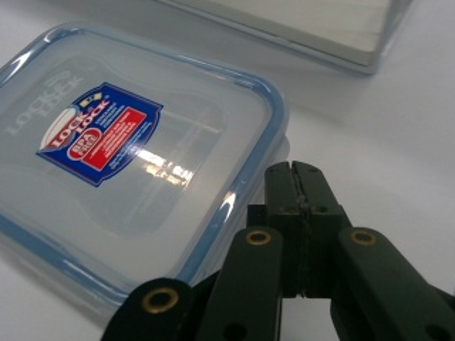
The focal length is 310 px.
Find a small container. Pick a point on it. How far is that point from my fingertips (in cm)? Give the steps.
Where the fingertips would meet: at (288, 188), depth ≈ 11.2 cm
Small container: at (125, 139), depth ≈ 17.1 cm
Ahead = object depth − fingertip depth = 17.1 − 11.2 = 5.9 cm
Right of the fingertips ≈ -8.5 cm
Down from the fingertips ≈ -2.3 cm
Distance = √(ahead² + right² + down²) = √(5.9² + (-8.5)² + (-2.3)²) = 10.6 cm
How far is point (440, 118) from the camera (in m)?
0.168
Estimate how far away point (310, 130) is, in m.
0.171
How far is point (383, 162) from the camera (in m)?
0.159
